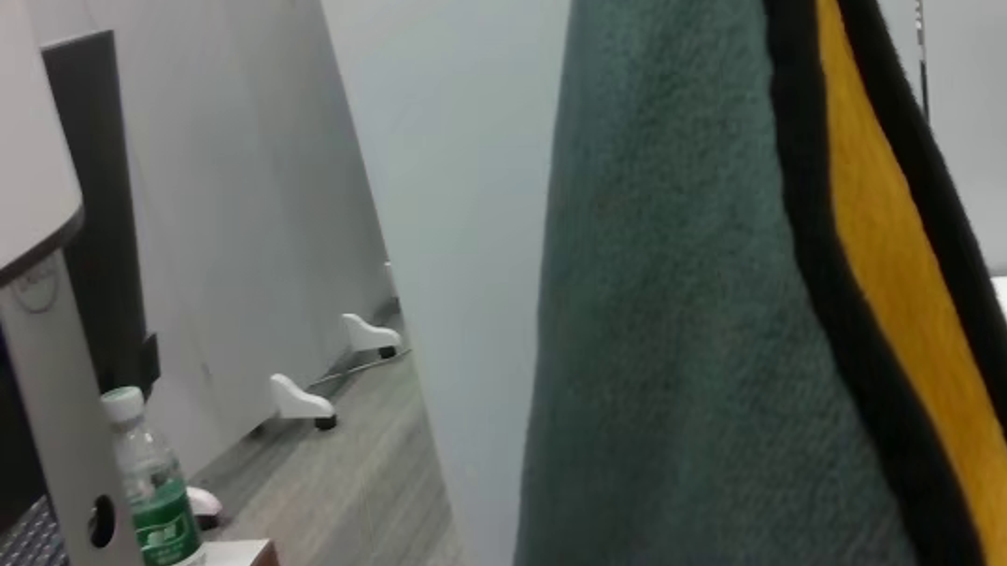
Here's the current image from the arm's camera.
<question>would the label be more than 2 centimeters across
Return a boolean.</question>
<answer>True</answer>
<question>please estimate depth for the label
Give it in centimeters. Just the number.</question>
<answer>88.7</answer>
